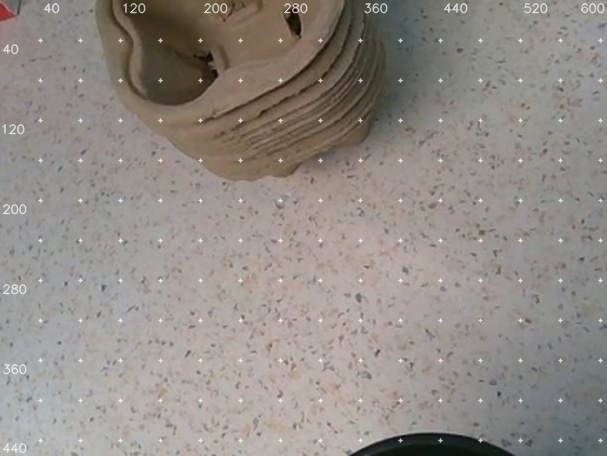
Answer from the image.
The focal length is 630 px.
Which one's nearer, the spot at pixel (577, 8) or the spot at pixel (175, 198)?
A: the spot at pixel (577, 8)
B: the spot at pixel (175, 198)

A

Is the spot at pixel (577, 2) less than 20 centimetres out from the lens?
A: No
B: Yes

A

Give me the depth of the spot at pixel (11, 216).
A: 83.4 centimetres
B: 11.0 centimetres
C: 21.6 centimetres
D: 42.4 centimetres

D

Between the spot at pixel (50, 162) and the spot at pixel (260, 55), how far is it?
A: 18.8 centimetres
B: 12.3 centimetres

A

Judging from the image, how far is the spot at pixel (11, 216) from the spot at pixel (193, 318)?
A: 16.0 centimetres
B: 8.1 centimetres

A

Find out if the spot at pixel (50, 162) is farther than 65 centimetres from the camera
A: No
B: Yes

A

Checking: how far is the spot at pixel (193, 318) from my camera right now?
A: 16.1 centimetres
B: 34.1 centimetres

B

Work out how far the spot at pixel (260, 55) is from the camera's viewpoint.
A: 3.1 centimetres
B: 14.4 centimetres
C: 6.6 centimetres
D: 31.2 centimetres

D

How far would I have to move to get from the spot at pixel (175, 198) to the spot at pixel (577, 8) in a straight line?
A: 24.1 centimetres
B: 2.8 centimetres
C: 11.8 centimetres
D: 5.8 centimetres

A

